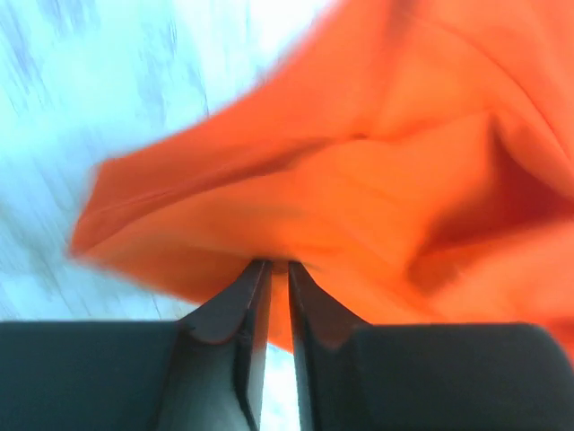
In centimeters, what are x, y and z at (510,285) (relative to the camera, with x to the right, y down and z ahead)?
(10.2, 2.9, 15.3)

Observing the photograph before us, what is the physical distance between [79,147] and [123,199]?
2.4 cm

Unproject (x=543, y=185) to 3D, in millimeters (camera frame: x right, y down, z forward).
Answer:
(104, -13, 137)

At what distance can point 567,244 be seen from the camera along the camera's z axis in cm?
14.1

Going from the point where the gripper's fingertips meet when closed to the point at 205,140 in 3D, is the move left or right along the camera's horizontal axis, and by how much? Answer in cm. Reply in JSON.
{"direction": "left", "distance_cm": 2.6}

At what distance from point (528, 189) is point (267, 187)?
0.105 metres

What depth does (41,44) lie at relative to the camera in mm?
112

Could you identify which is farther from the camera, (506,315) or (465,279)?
(506,315)

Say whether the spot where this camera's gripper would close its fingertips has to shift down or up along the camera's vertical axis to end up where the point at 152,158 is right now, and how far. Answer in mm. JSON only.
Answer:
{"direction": "up", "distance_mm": 40}

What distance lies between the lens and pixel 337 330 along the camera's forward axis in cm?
7.2

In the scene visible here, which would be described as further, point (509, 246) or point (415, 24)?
point (509, 246)

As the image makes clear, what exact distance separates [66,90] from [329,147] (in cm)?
9.3

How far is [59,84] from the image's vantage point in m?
0.118

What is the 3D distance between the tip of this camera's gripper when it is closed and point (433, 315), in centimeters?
7.8

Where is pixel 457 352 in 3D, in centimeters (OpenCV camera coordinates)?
(1.6, 1.2, 3.2)

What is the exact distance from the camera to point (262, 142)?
12.9 cm

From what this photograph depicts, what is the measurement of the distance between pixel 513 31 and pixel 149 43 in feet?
0.405

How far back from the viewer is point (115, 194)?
0.433 ft

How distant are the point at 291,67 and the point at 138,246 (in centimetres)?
8.8

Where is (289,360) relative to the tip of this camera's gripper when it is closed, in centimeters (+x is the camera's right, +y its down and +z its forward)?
(0.6, 5.6, 3.4)

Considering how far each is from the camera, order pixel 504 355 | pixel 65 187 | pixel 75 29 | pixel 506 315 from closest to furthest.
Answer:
pixel 504 355 < pixel 75 29 < pixel 65 187 < pixel 506 315

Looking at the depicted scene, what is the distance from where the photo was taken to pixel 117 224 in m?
0.134

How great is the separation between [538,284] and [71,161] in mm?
202

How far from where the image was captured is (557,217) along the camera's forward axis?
140 mm

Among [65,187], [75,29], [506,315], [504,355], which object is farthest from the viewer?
[506,315]

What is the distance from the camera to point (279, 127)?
127 mm

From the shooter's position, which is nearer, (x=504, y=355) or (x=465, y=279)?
(x=504, y=355)
